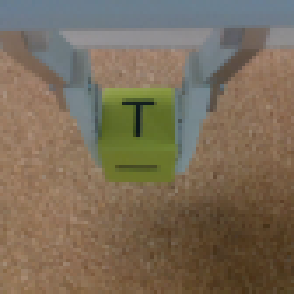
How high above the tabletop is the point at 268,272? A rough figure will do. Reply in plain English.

Relative to the tabletop, the height of the point at 268,272 is 0 mm.

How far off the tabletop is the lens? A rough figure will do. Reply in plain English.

The camera is 237 mm above the tabletop.

